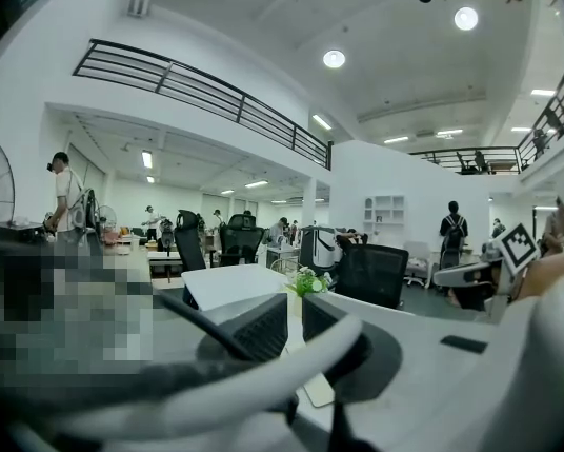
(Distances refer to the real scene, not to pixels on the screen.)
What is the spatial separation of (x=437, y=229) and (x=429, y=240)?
0.293 metres

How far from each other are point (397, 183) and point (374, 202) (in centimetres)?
71.2

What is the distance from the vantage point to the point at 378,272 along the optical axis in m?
1.009

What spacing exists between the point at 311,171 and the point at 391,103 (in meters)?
4.772

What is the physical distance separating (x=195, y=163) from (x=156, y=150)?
109.0cm

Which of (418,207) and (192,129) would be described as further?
(418,207)

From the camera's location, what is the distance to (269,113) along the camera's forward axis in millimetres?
3177

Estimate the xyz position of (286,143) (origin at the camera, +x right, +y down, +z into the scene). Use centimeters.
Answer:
(10.0, -202.7, 360.1)

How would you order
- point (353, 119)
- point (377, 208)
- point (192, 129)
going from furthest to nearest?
point (353, 119) → point (377, 208) → point (192, 129)

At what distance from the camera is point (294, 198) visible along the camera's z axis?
18.821 feet

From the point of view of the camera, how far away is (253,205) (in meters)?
5.975

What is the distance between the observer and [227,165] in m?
4.055

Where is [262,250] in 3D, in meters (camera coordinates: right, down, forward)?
(-0.490, 0.612, 3.969)

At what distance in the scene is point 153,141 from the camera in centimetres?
258.5

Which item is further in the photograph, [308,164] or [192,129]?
[308,164]

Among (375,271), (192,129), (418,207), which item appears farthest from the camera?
(418,207)

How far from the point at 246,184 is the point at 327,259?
3513 millimetres

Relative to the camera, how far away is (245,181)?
499.9cm

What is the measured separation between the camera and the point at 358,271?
1117mm

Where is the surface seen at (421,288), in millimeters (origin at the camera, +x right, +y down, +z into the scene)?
(2699, 1287, 2380)

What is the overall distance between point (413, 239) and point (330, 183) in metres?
2.673

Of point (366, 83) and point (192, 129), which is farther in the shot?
point (366, 83)

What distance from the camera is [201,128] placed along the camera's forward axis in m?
2.109
